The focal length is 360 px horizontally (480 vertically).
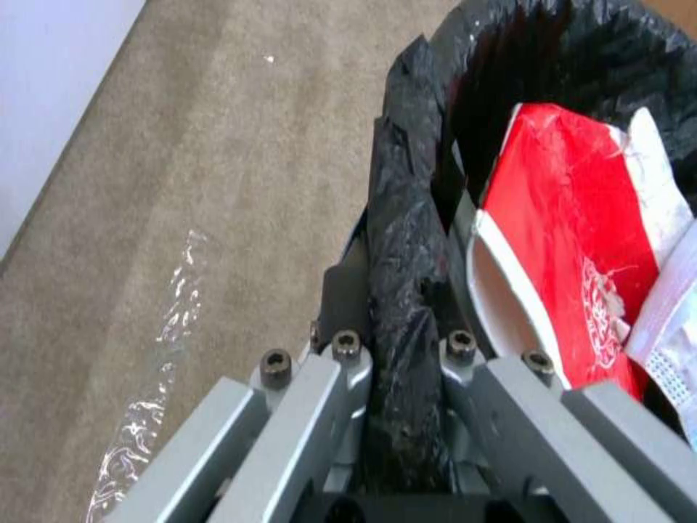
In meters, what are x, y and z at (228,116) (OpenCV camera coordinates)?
(-0.212, -0.191, 0.633)

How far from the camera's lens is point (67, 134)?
1.693ft

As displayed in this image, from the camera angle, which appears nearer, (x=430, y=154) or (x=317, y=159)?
(x=430, y=154)

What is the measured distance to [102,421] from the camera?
1.417 feet

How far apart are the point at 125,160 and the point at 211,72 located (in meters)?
0.202

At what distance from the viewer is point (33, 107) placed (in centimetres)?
44.4

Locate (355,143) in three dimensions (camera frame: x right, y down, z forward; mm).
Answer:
(16, -168, 690)

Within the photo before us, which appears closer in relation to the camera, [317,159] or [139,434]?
[139,434]

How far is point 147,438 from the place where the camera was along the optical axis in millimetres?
439

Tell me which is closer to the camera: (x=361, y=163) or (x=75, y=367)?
(x=75, y=367)

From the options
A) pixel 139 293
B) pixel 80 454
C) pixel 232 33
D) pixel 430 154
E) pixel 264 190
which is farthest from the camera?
pixel 232 33

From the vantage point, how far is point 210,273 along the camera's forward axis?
52.9 centimetres

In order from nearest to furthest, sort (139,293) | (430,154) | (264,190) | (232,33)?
(430,154) < (139,293) < (264,190) < (232,33)

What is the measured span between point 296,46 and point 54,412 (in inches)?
24.35

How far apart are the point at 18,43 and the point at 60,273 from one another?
8.38 inches

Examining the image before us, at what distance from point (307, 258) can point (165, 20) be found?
17.76 inches

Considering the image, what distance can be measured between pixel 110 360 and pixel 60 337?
0.215ft

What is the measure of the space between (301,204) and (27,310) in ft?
1.271

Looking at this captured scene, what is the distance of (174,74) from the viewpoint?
0.636 meters

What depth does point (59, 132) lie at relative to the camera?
50.0cm

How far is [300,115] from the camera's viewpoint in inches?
26.68

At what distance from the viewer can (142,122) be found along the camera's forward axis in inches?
23.06

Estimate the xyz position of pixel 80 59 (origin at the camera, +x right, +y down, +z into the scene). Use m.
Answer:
(-0.388, -0.217, 0.514)
